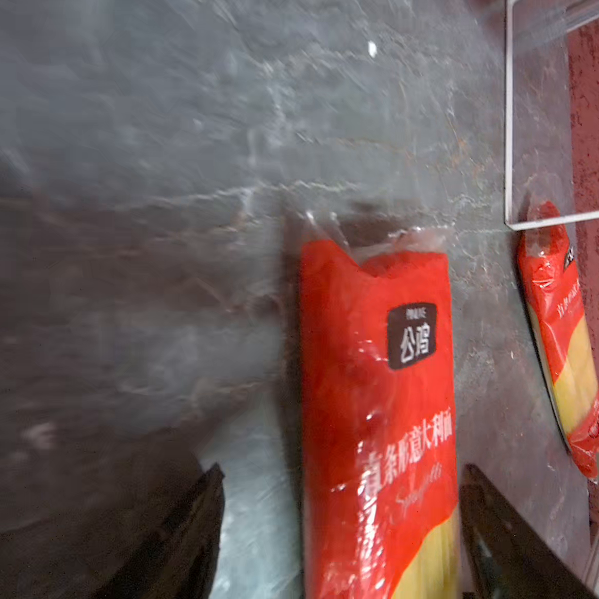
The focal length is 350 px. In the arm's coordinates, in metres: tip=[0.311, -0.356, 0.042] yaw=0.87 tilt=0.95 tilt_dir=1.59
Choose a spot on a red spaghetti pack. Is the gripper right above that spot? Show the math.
Red spaghetti pack: at (381, 481)
Going straight down, the gripper lands at: (271, 459)
Gap right in the image ≈ 0.022 m
Gap up in the image ≈ -0.005 m
Image right, in the arm's axes = (cos(yaw), sin(yaw)) = (cos(0.87), sin(0.87)) = (0.645, 0.764)
Image up, in the arm's axes = (-sin(yaw), cos(yaw)) = (-0.764, 0.645)
Move = gap right × image right + gap up × image up = 0.022 × (0.645, 0.764) + (-0.005) × (-0.764, 0.645) = (0.018, 0.014) m
New position = tip + move = (0.311, -0.356) + (0.018, 0.014) = (0.329, -0.342) m
Distance to move = √(0.018² + 0.014²) = 0.023 m
Lined up (within 0.02 m)? 0.023 ≥ 0.02, so no
